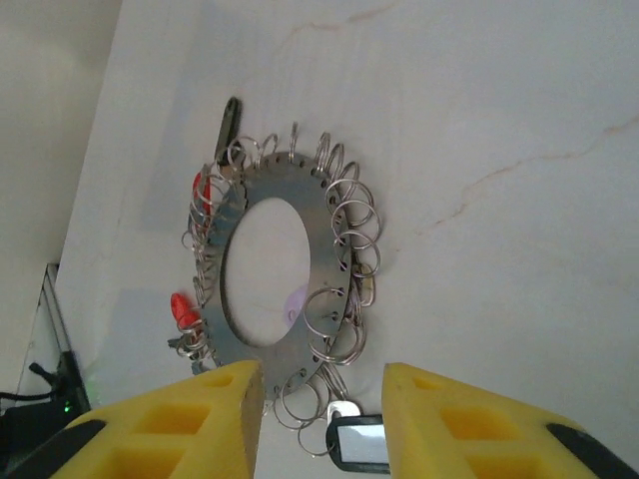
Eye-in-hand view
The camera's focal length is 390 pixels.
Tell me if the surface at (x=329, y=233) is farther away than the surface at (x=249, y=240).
No.
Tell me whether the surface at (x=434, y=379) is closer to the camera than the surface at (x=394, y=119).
Yes.
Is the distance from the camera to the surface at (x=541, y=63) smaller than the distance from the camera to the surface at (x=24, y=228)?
Yes.
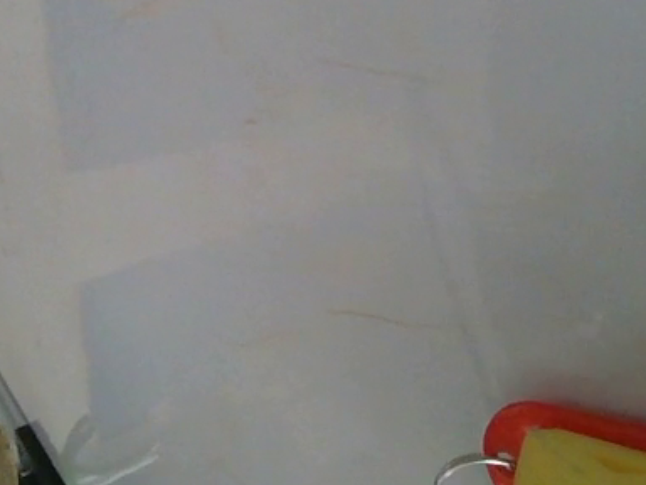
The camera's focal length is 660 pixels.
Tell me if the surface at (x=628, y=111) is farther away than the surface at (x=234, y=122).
No.
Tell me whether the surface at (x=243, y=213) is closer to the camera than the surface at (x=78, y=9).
Yes.
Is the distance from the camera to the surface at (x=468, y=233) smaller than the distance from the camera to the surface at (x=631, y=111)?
No.
